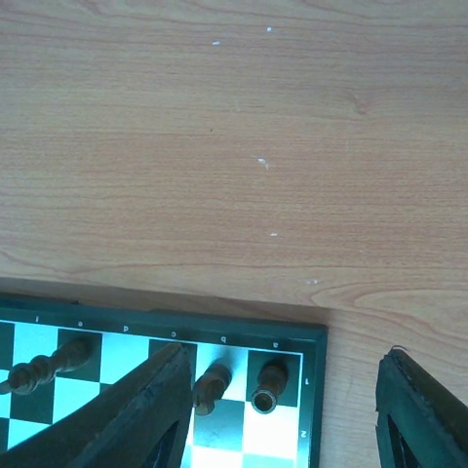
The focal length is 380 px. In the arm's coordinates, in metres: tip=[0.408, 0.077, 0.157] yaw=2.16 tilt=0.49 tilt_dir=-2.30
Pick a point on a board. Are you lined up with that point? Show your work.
Board: pixel (13, 331)
Going straight down, the gripper lands at: (318, 292)
Gap right in the image ≈ -0.199 m
Gap up in the image ≈ -0.029 m
Image right, in the arm's axes = (cos(yaw), sin(yaw)) = (cos(2.16), sin(2.16)) = (-0.556, 0.831)
Image up, in the arm's axes = (-sin(yaw), cos(yaw)) = (-0.831, -0.556)
Move = gap right * image right + gap up * image up = -0.199 * (-0.556, 0.831) + (-0.029) * (-0.831, -0.556) = (0.135, -0.149) m
New position = tip + move = (0.408, 0.077) + (0.135, -0.149) = (0.543, -0.072) m
Length of the move = sqrt(0.135^2 + (-0.149)^2) = 0.201 m
Lined up (within 0.02 m)? 0.201 >= 0.02, so no
